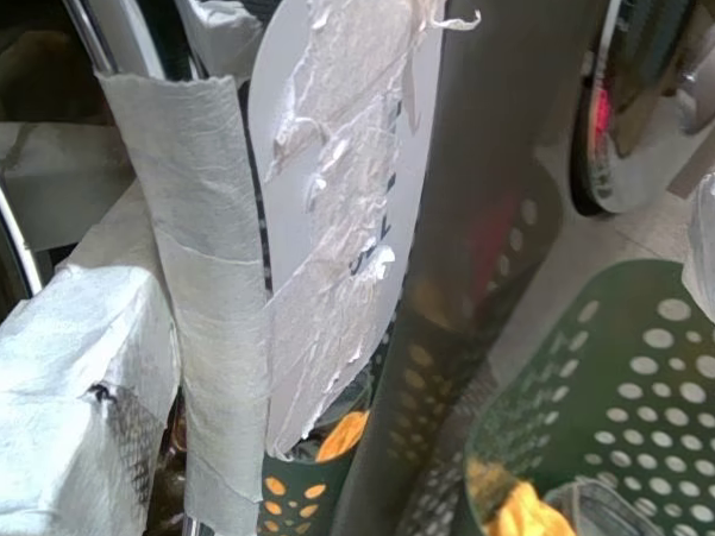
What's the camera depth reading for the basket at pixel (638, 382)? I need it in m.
0.524 meters
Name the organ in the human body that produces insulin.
The pancreas
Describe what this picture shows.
A close view shows gripper parts wrapped in worn pale tape beside a shiny grey surface, with a green perforated basket holding something orange and a round machine door in the background.
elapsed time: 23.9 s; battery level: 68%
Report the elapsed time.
The elapsed time is 23.9 s.
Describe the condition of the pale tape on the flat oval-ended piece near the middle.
The tape is wrinkled and torn, with bits peeling off.
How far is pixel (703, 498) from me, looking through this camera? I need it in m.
0.546 meters
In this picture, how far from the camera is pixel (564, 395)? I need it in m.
0.564 meters
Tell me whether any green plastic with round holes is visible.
Yes, there is.
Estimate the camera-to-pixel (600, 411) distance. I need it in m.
0.554 meters
